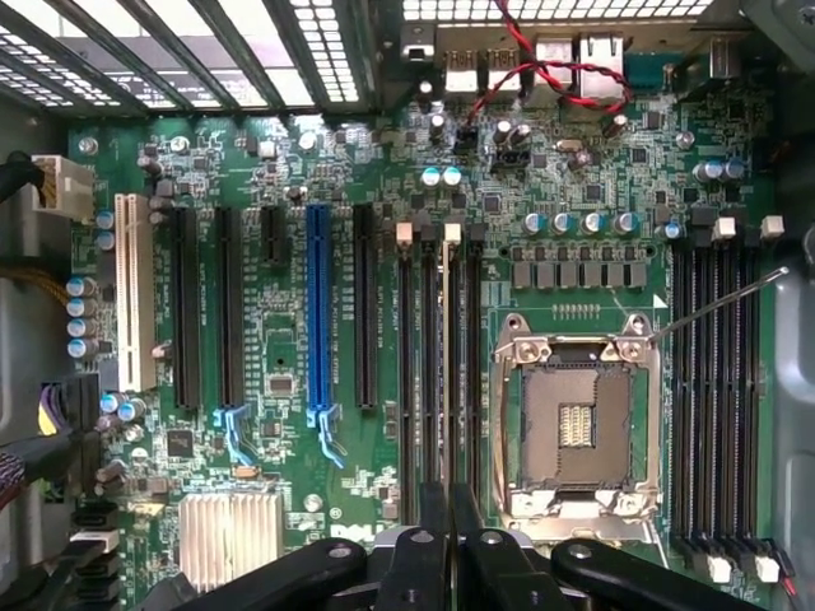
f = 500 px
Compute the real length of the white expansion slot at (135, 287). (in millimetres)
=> 85 millimetres
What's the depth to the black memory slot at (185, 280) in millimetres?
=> 225 millimetres
